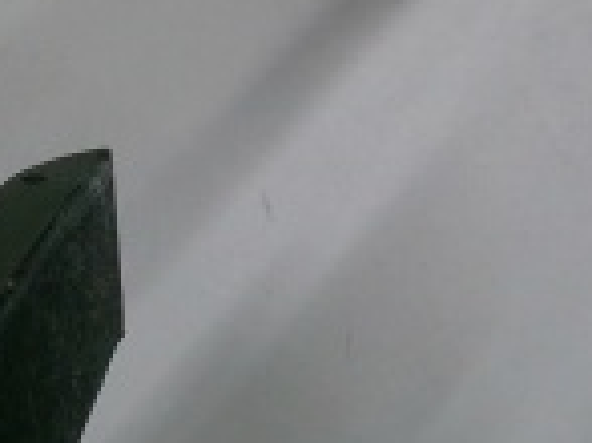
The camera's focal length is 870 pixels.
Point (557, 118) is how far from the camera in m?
0.156 m
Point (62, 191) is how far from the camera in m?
0.087 m
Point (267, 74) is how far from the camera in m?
0.157 m
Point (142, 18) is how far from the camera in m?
0.160 m
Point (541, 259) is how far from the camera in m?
0.144 m
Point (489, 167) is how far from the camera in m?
0.151 m
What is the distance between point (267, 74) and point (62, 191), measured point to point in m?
0.076 m
